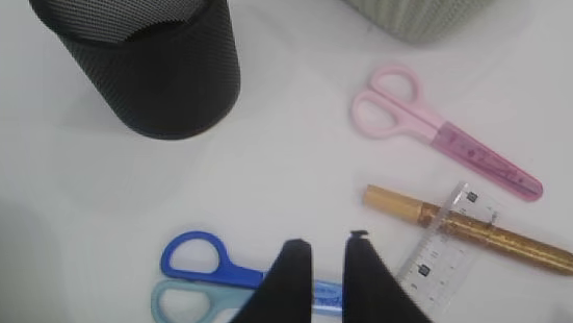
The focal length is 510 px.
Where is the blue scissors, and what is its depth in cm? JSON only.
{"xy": [237, 282], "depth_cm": 26.1}
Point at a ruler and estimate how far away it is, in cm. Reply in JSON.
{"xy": [436, 268], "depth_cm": 27.5}
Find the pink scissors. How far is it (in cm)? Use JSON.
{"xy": [417, 121], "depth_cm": 30.5}
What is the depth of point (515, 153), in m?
0.302
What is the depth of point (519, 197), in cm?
29.2
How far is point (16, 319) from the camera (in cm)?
25.7
